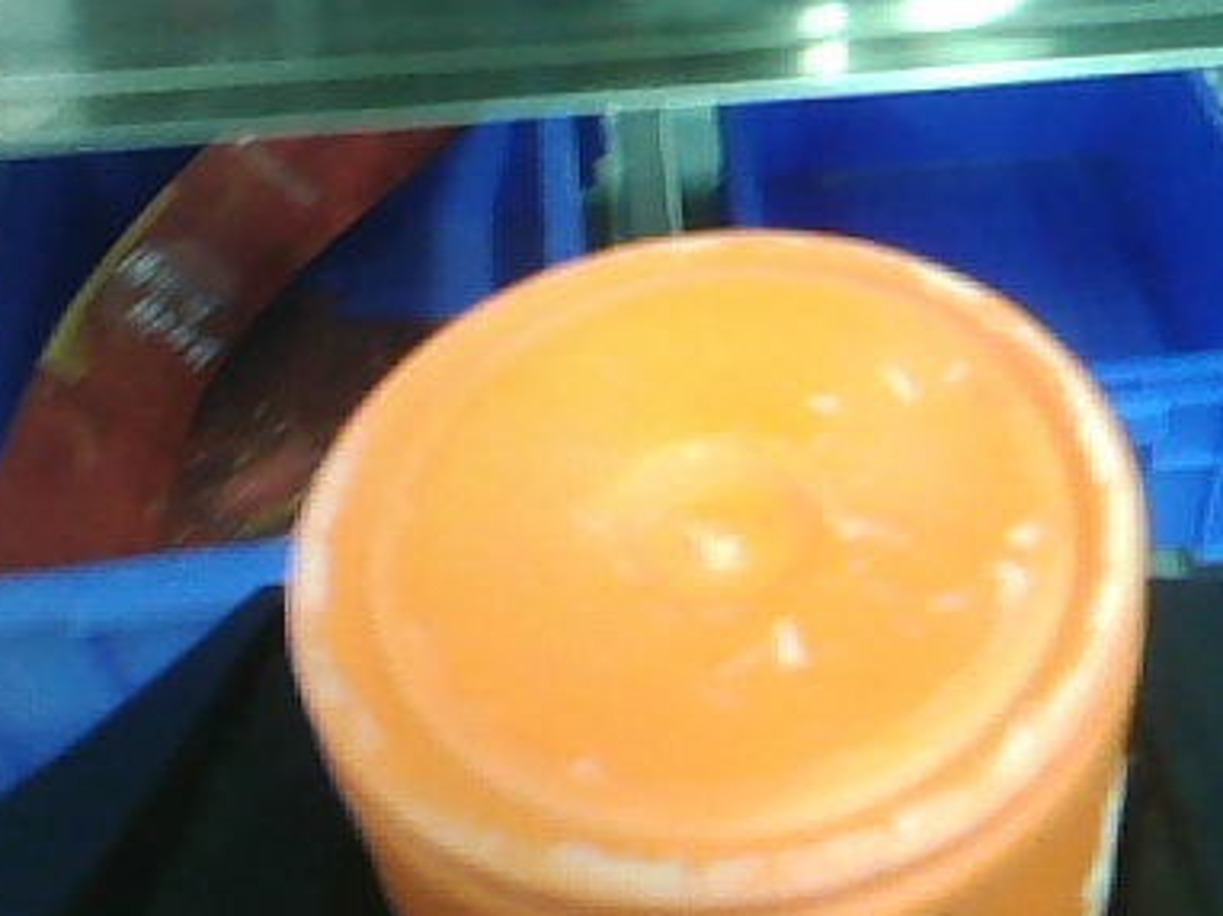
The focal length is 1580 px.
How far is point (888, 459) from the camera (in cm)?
9.2
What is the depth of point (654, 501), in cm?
9.0
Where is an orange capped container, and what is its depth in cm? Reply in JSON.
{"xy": [715, 562], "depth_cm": 8.7}
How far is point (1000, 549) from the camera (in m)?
0.09
